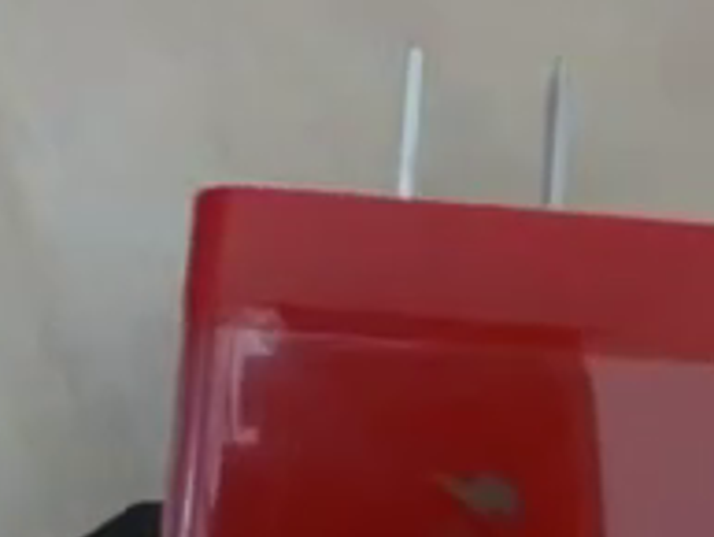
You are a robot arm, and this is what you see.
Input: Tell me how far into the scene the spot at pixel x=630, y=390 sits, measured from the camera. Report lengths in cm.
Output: Close to 8.6 cm.
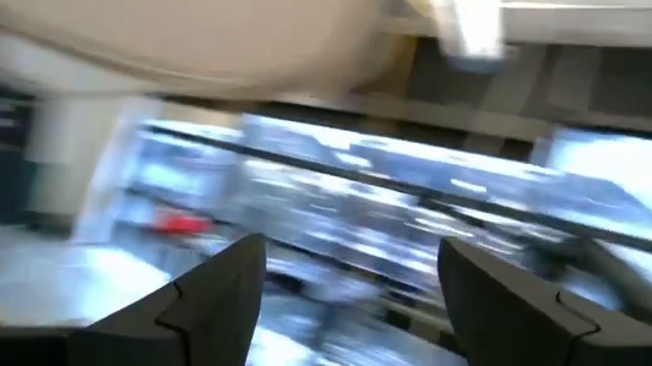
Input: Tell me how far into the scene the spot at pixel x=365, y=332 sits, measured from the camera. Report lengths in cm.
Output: Close to 263.1 cm.
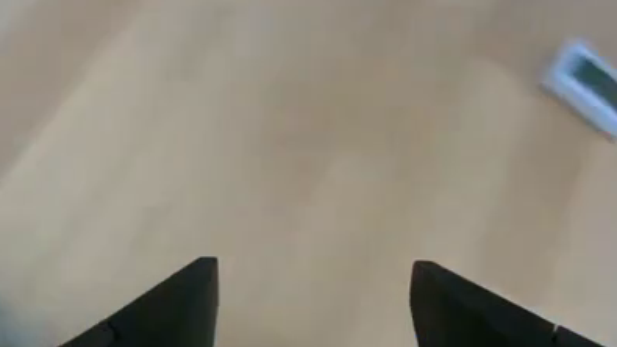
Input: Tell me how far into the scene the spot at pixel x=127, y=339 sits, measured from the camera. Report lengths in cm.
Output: Close to 6.6 cm.
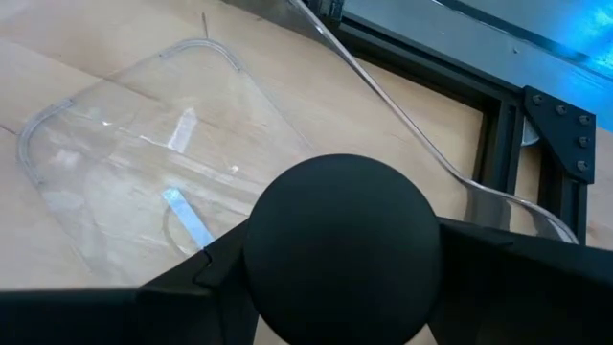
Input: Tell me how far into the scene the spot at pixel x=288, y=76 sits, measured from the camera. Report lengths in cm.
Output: Close to 23.1 cm.
